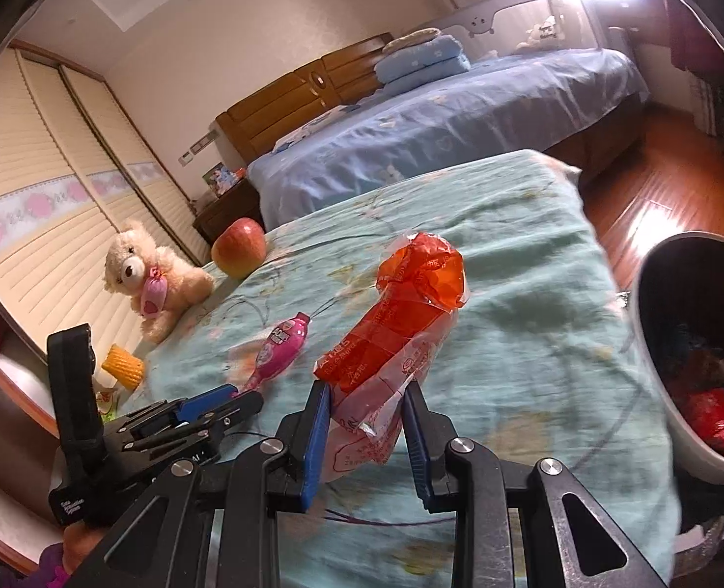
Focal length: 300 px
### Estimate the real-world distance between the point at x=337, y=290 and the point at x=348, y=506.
approximately 196 millimetres

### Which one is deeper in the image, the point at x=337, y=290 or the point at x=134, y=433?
the point at x=337, y=290

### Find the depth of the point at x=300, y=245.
approximately 416 millimetres

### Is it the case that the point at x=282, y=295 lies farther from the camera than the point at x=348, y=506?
yep

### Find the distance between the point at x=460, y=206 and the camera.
approximately 288 millimetres

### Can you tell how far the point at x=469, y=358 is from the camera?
approximately 165 millimetres

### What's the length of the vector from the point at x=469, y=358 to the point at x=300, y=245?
approximately 310 millimetres

